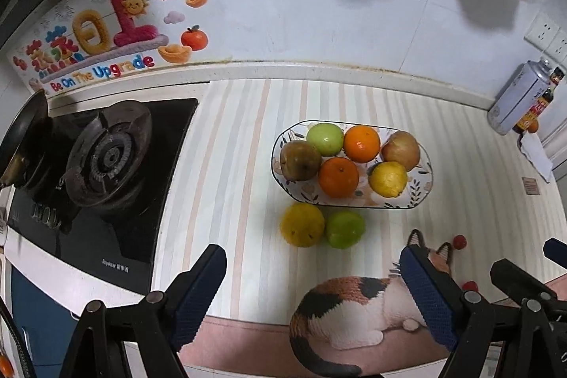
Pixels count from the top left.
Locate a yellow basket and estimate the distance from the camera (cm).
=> No yellow basket visible
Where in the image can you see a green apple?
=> column 345, row 229
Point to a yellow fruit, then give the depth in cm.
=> column 302, row 225, 31.1 cm
